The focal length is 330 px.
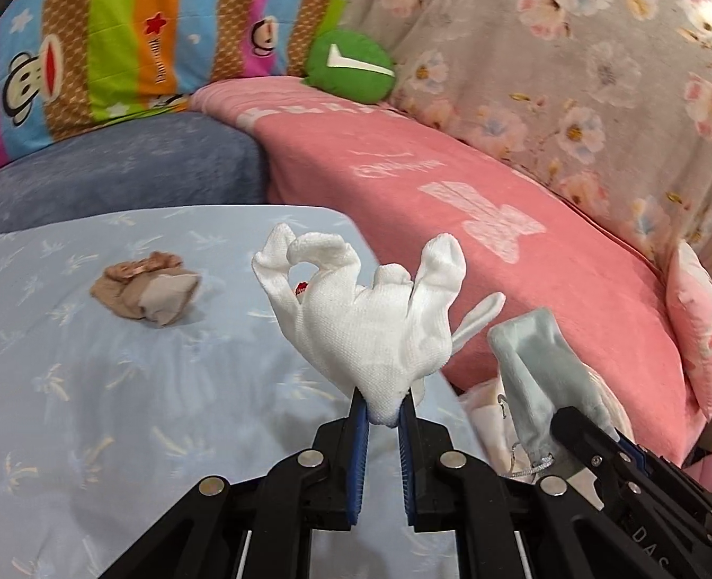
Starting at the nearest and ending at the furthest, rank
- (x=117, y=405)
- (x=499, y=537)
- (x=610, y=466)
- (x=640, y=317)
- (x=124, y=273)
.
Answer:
(x=499, y=537) < (x=610, y=466) < (x=117, y=405) < (x=124, y=273) < (x=640, y=317)

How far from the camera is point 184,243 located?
36.3 centimetres

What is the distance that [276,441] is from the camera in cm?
22.8

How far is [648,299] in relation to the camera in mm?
549

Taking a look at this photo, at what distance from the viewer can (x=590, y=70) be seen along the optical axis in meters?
0.60

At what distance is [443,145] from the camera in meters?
0.88

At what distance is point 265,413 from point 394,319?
0.17m

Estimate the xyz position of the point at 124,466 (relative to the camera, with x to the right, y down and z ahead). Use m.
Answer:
(-0.179, 0.126, 0.172)

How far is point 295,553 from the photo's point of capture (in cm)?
4.5

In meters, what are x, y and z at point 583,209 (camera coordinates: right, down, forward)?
(0.709, -0.271, 0.828)

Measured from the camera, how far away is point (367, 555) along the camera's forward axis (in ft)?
0.57

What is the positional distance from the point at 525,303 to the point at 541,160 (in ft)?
2.35

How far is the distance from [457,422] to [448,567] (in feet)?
0.45

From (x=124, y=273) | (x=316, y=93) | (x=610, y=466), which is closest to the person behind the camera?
(x=610, y=466)

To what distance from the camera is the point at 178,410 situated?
0.727 feet

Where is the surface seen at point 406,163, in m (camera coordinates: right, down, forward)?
(0.102, -0.268, 0.650)

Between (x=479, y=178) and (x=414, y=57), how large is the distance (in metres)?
0.65

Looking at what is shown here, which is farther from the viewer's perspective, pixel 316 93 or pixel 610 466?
pixel 316 93

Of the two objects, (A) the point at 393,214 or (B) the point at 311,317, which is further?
(A) the point at 393,214

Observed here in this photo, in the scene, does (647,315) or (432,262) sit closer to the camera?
(432,262)

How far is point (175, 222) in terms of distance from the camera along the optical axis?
0.39 metres

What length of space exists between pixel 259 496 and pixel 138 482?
0.653 ft

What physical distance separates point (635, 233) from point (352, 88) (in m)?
1.08
